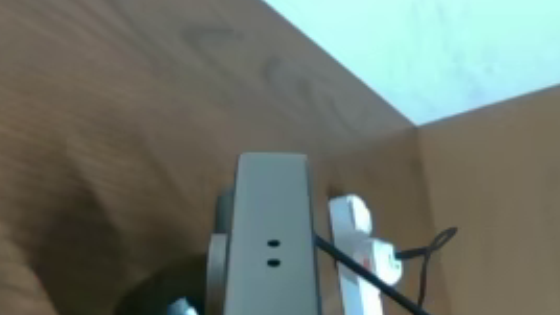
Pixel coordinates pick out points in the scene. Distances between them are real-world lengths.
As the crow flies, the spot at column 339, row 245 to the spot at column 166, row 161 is 0.286 m.
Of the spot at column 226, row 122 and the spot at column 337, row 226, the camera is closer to the spot at column 226, row 122.
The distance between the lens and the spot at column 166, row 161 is 0.515 m.
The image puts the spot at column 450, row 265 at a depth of 1.116 m.
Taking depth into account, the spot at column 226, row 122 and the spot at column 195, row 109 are 0.050 m apart.
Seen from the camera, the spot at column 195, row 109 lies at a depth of 0.572 m.
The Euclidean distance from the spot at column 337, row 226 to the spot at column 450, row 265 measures 0.438 m.
